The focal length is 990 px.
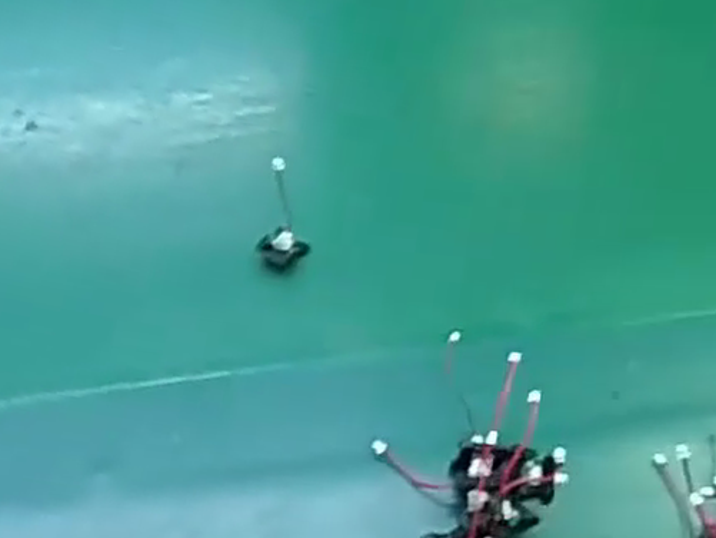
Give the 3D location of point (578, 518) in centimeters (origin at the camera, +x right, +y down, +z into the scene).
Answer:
(9.7, 10.9, 44.3)

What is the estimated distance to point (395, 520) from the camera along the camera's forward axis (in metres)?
0.437

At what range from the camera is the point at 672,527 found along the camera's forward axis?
44.1cm

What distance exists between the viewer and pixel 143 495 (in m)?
0.453

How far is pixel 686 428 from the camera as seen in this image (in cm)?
48.0

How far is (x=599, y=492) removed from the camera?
451 mm

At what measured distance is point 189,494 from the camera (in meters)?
0.453

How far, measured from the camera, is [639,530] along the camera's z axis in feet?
1.447

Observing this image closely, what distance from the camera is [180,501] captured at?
1.485 ft

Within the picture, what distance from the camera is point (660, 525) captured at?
1.450 ft
